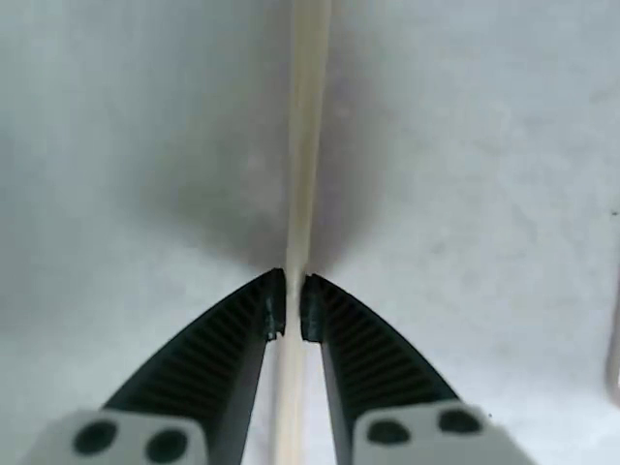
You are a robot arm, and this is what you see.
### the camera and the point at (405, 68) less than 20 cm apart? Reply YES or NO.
YES

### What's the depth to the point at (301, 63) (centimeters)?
About 11.3 cm

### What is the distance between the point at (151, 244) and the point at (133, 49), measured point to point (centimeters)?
About 5.1 cm

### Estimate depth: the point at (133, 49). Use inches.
About 4.3 in

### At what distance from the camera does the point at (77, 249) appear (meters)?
About 0.123 m

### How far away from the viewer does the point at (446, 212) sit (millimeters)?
About 129 mm

